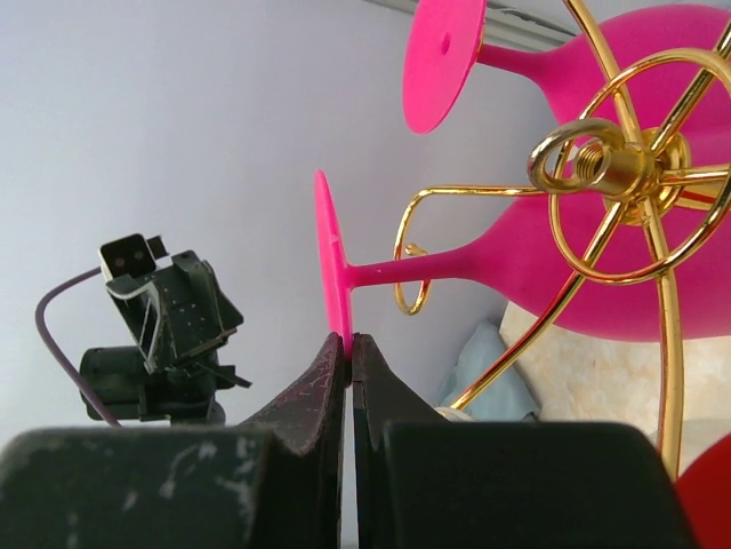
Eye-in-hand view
far object pixel 128,351 vs pixel 658,187 = Pixel 128,351
direct distance pixel 128,351–pixel 271,164 = 331 millimeters
distance from camera to pixel 627,120 = 112 millimeters
pixel 657,360 z distance from camera = 450 millimeters
pixel 573,213 depth from viewpoint = 147 millimeters
